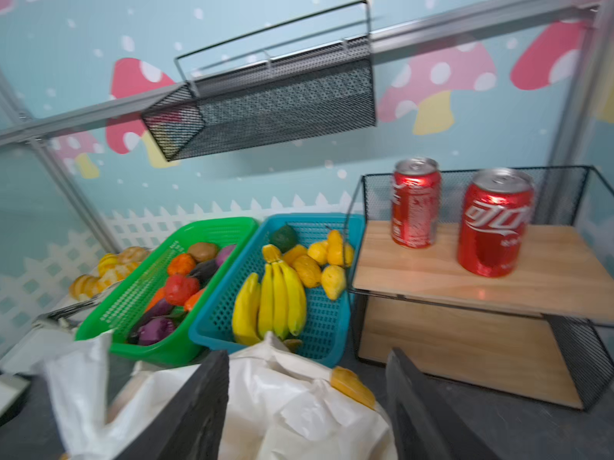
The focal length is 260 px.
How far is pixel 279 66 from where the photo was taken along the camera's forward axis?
0.455m

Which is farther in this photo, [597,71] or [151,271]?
[151,271]

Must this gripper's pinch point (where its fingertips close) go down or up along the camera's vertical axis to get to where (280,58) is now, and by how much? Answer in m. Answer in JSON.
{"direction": "up", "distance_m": 0.333}

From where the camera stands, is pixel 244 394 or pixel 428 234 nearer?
pixel 244 394

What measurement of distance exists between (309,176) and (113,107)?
47.0 centimetres

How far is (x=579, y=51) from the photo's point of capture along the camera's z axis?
384mm

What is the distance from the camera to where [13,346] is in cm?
66.3

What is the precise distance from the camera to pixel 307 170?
23.56 inches

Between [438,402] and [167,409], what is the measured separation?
70mm

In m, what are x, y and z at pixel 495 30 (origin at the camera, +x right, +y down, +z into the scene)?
(0.299, -0.297, 0.395)

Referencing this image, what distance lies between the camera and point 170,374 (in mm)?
209

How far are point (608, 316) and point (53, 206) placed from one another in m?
1.153

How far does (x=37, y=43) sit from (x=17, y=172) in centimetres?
31.3

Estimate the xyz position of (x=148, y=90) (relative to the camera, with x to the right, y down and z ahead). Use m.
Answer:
(-0.360, -0.297, 0.574)

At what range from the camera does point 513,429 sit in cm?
34.1

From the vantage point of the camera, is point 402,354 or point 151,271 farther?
point 151,271

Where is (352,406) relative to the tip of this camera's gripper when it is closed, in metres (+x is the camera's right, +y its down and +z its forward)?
(0.035, 0.075, 0.099)

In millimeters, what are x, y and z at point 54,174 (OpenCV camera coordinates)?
(-725, -149, 733)

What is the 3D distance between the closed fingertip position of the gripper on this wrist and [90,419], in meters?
0.222

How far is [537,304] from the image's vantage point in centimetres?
28.6

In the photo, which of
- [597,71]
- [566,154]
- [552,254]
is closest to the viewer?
[552,254]

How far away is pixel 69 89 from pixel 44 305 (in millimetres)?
549

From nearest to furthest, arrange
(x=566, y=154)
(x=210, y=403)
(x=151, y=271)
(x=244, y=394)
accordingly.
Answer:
(x=210, y=403) < (x=244, y=394) < (x=566, y=154) < (x=151, y=271)

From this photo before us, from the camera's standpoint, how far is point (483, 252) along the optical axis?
0.993ft

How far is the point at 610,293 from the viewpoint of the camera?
278 millimetres

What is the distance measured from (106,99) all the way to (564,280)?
90.7 cm

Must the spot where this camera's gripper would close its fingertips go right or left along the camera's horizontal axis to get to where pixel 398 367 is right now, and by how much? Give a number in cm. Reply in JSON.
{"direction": "right", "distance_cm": 3.0}
